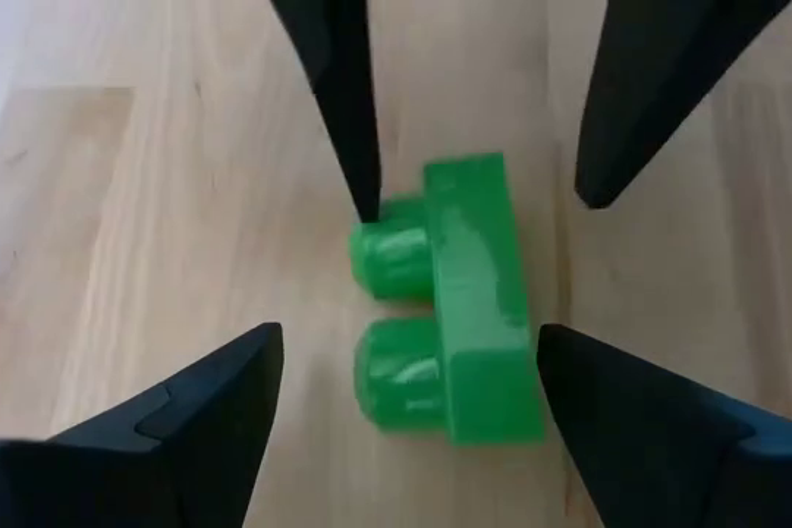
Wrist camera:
Q1. To close up the space between the gripper and the small green two-stud brick at (474, 299), which way should the gripper move sideways?
A1. right

Q2. Does the gripper's pointing line miss the stud at (385, 257) by more than 0.9 centimeters?
A2. yes

